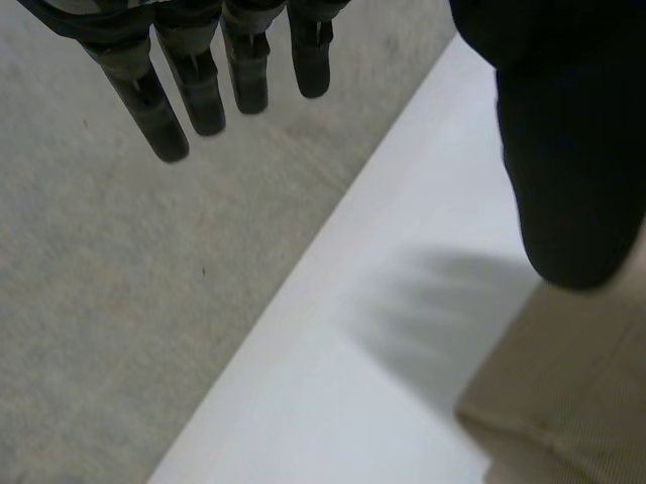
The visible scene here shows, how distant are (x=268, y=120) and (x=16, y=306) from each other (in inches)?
15.21

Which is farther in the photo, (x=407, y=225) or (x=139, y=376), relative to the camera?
(x=139, y=376)

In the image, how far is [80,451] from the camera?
1.658ft

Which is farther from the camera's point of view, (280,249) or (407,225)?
(280,249)

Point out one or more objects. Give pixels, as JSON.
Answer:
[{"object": "shorts", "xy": [566, 394]}]

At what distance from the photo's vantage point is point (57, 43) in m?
0.458

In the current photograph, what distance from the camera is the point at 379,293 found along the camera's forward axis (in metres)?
0.323

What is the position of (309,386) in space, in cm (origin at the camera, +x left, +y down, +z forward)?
(1.2, 11.6, 32.4)

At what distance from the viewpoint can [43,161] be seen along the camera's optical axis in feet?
1.522

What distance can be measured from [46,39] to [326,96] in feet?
1.122

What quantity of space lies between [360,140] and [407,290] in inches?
13.54

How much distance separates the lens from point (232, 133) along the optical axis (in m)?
0.526

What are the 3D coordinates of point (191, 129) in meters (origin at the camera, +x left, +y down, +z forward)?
(0.171, -0.150, 0.510)

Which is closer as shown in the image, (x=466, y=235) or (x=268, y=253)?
(x=466, y=235)

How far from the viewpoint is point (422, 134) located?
46.5 centimetres

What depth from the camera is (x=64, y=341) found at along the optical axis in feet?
1.601

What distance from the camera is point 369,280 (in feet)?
1.149

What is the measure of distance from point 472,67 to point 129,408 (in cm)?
60.9
